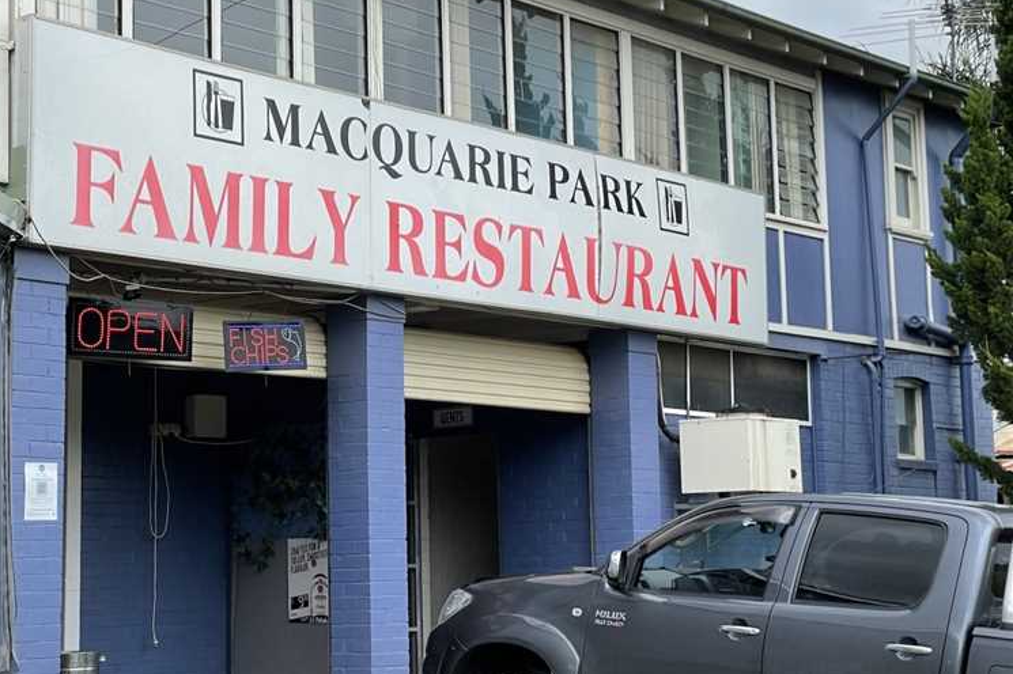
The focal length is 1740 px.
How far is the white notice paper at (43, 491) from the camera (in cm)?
1126.6
